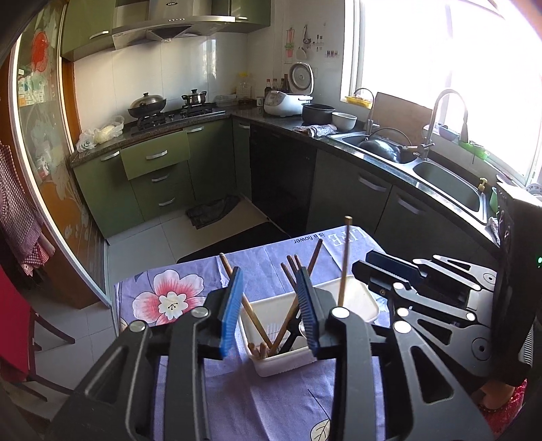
Looking at this photo, what's the depth of the surface at (208, 329)?
7.6 cm
the surface at (101, 267) further from lens than the surface at (124, 292)
yes
Which of these is closer to the viewer: the surface at (243, 63) or the surface at (414, 156)?
the surface at (414, 156)
How far is it from the surface at (101, 267) over to the surface at (208, 329)?
157.0 cm
Let me know the depth of the surface at (396, 121).
94.7 cm
What is the distance between the surface at (245, 367) and the surface at (414, 156), measured point to point?
111.9 cm
